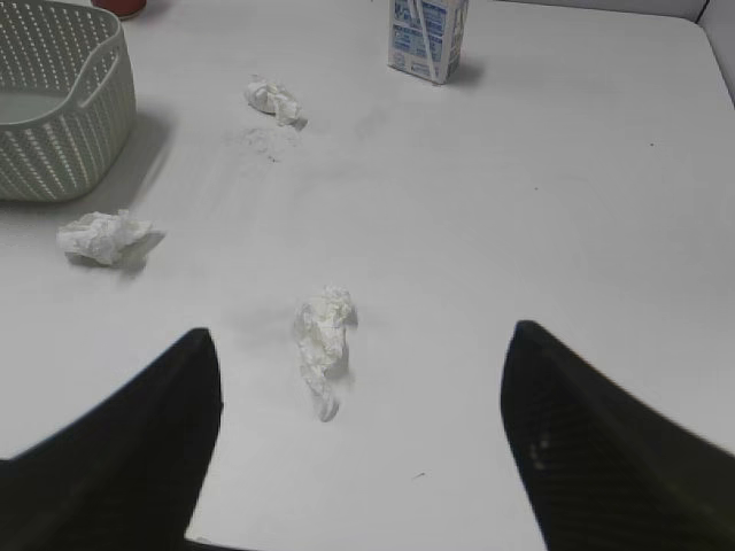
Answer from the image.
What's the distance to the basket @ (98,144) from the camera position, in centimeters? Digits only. 41
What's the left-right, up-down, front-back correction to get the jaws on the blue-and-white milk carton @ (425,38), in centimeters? 6 to the right, then 4 up, then 44 forward
